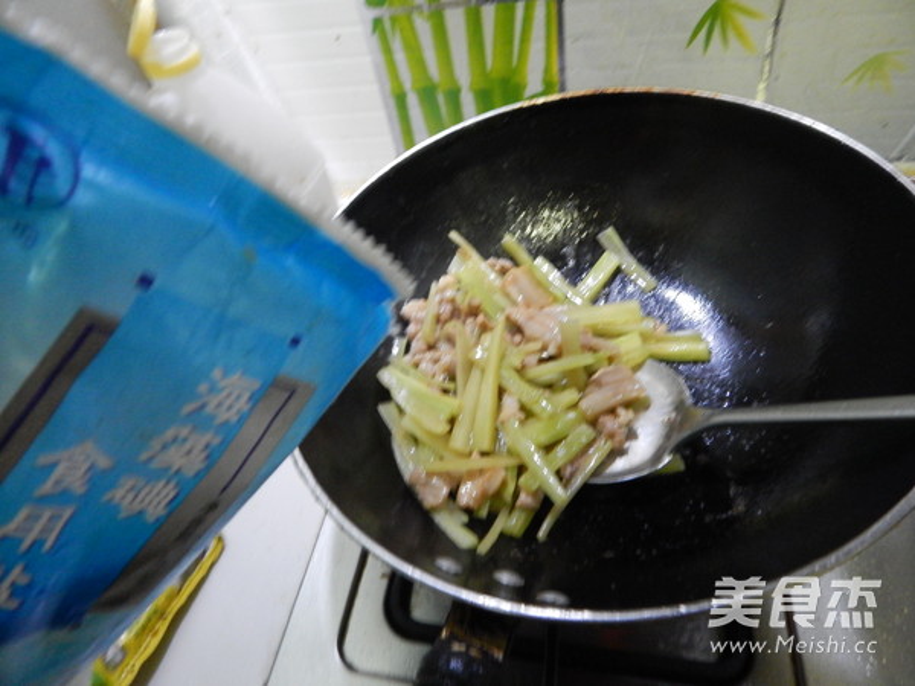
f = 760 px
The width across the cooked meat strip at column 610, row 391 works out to 0.8 inches.
